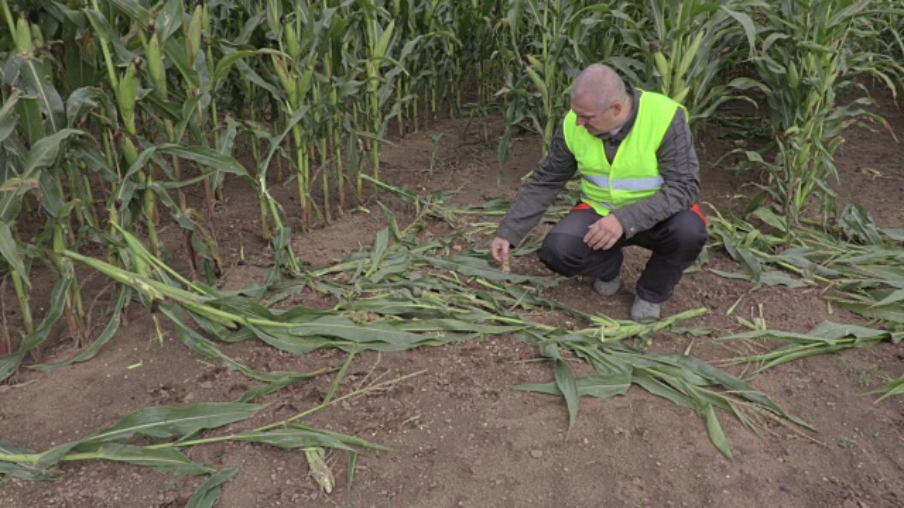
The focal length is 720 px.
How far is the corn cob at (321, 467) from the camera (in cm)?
238.9
